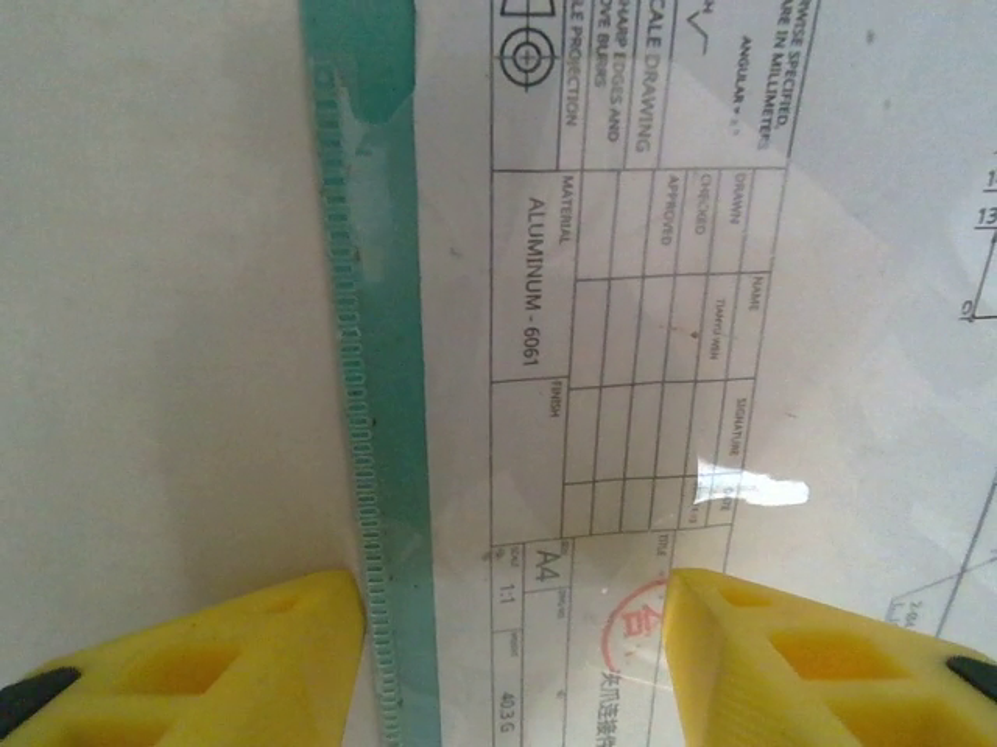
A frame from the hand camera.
Range to the teal edge strip @ 382,312? Give it in centimeters. A rough figure will do. Number only. -> 8
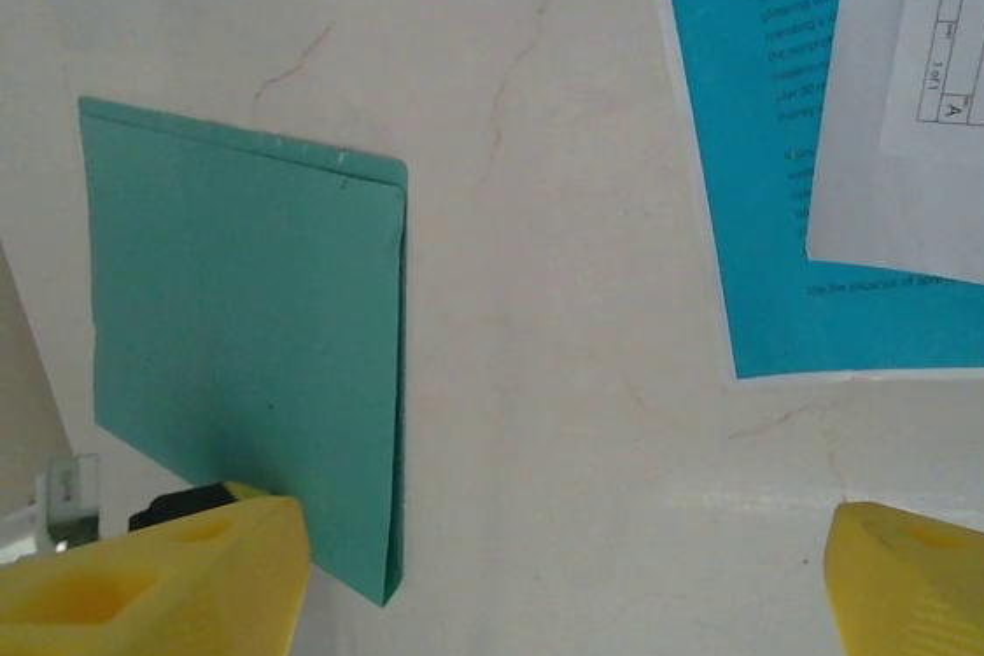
Range to the blue sheet @ 773,216? Give it in centimeters. A rough figure will do. Number only. -> 23
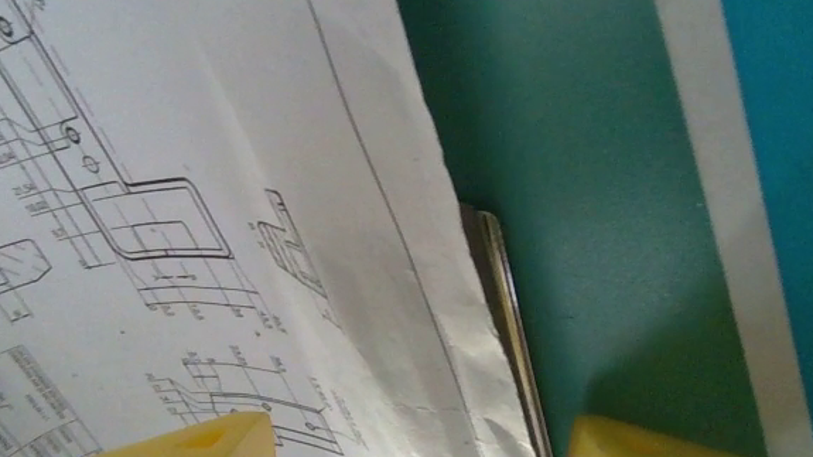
Range to the bright-blue sheet @ 805,84? Give it in centimeters. A rough figure will do. Number only. -> 5
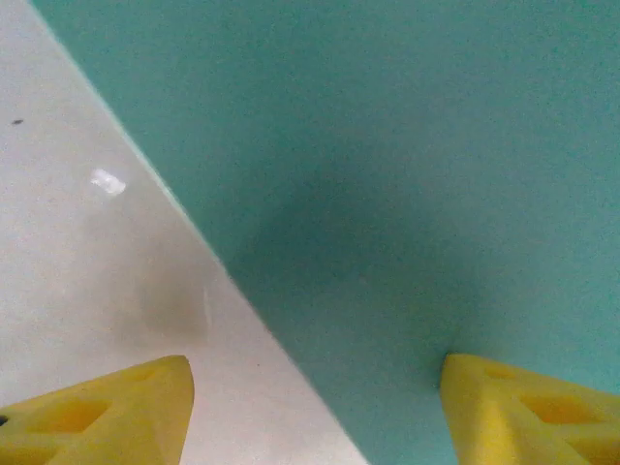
Range to the folder @ 436,145? Give it in centimeters. A rough figure will do. Number only. -> 9
